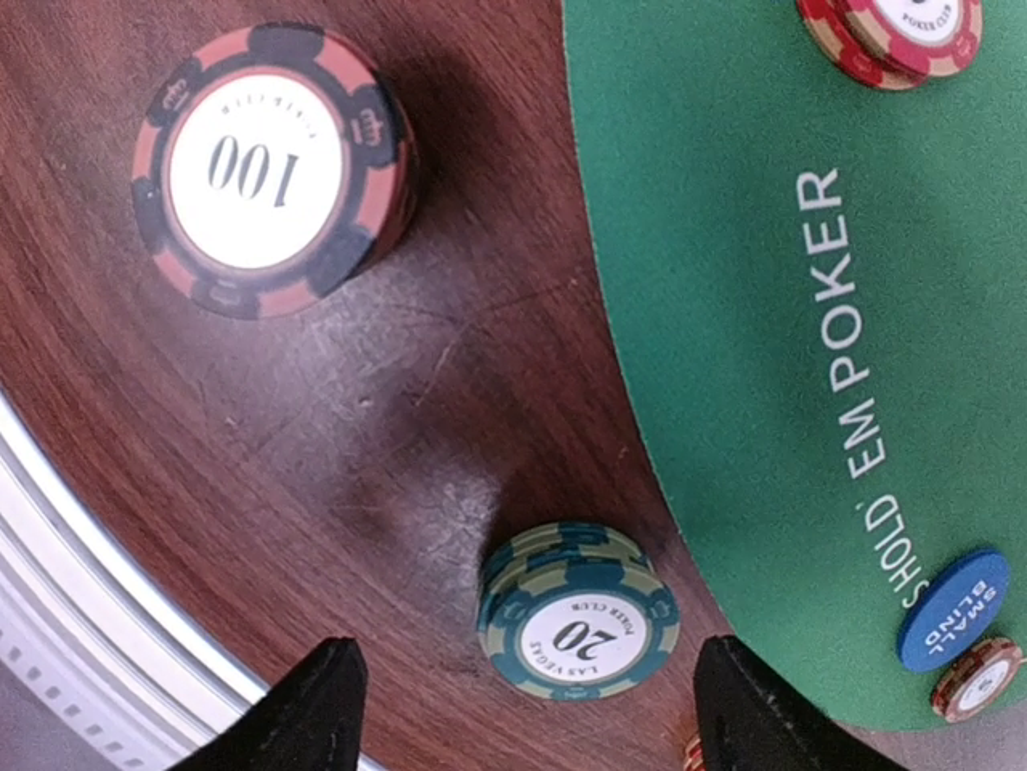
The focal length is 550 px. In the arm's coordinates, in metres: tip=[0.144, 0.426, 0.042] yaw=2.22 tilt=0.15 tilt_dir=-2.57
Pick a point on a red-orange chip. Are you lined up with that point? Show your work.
Red-orange chip: at (832, 24)
Spot straight below the gripper: (529, 645)
Error right in the image ≈ 0.062 m
Error up in the image ≈ 0.121 m
Image right, in the arm's axes = (cos(yaw), sin(yaw)) = (cos(2.22), sin(2.22)) = (-0.605, 0.797)
Image up, in the arm's axes = (-sin(yaw), cos(yaw)) = (-0.797, -0.605)
Move = error right · image right + error up · image up = 0.062 · (-0.605, 0.797) + 0.121 · (-0.797, -0.605) = (-0.134, -0.024) m
Goal = tip + move = (0.144, 0.426) + (-0.134, -0.024) = (0.010, 0.402) m
Distance to move = √((-0.134)² + (-0.024)²) = 0.136 m
Lined up (within 0.02 m)? 0.136 ≥ 0.02, so no
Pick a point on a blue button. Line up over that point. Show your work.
Blue button: at (960, 603)
Spot straight below the gripper: (529, 645)
Error right in the image ≈ 0.138 m
Error up in the image ≈ -0.027 m, ignoring height (the point only appears above the landing spot because of the viewpoint)
Image right, in the arm's axes = (cos(yaw), sin(yaw)) = (cos(2.22), sin(2.22)) = (-0.605, 0.797)
Image up, in the arm's axes = (-sin(yaw), cos(yaw)) = (-0.797, -0.605)
Move = error right · image right + error up · image up = 0.138 · (-0.605, 0.797) + (-0.027) · (-0.797, -0.605) = (-0.062, 0.126) m
Goal = tip + move = (0.144, 0.426) + (-0.062, 0.126) = (0.082, 0.552) m
Distance to move = √((-0.062)² + 0.126²) = 0.140 m
Already lined up (within 0.02 m)? 0.140 ≥ 0.02, so no
